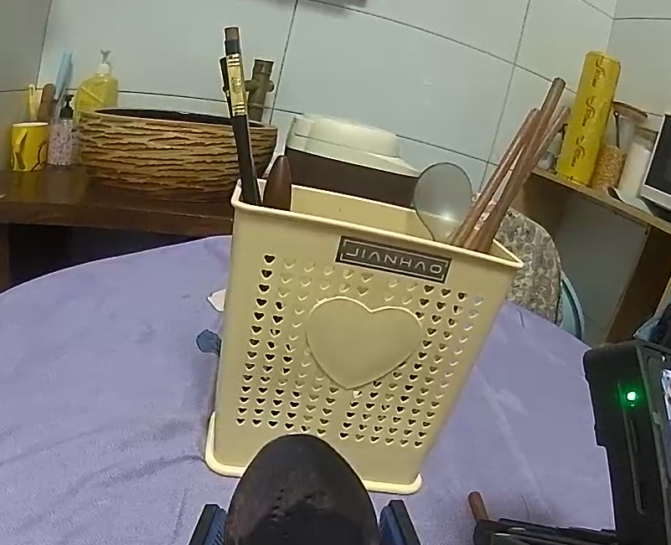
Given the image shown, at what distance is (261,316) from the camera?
0.777 feet

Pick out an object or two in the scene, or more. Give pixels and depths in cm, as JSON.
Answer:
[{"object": "dark metal spoon", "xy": [303, 535], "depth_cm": 9.8}, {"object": "cream plastic utensil holder", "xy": [363, 343], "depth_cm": 24.4}]

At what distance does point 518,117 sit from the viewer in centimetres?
132.8

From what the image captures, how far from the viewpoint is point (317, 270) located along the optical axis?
0.228 meters

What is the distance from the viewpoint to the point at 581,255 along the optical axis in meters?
1.330

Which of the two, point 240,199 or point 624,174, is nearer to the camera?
point 240,199

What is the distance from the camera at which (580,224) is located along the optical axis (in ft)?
4.441

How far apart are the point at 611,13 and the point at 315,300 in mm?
1559

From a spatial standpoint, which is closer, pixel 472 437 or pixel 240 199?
pixel 240 199

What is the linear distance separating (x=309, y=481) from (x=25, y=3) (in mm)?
1183

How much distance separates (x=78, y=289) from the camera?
43.9 centimetres

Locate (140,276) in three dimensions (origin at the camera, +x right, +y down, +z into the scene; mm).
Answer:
(-194, -1, 491)

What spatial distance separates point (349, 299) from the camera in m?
0.235

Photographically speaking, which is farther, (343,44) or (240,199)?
(343,44)

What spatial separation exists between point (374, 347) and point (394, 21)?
1.164 meters

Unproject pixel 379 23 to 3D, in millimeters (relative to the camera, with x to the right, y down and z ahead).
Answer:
(116, -632, 1178)

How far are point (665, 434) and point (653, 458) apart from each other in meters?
0.011

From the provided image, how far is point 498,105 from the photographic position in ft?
4.289
